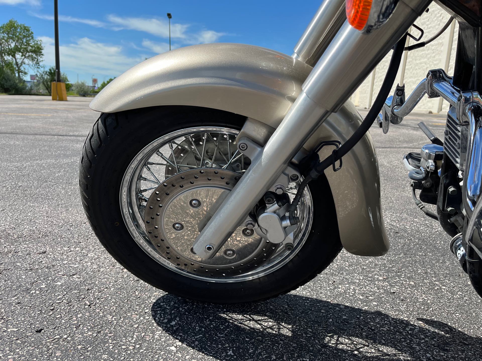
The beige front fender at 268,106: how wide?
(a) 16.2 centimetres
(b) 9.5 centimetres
(a) 16.2 centimetres
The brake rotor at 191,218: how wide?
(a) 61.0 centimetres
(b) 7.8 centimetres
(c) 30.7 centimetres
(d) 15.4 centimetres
(c) 30.7 centimetres
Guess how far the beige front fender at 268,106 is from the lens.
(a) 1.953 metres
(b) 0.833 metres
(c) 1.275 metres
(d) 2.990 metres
(c) 1.275 metres
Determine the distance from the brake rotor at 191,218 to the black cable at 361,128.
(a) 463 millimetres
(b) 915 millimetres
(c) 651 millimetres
(a) 463 millimetres
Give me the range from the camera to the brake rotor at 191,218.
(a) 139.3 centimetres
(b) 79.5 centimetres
(a) 139.3 centimetres
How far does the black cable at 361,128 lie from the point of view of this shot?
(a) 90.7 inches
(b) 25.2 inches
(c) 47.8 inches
(c) 47.8 inches
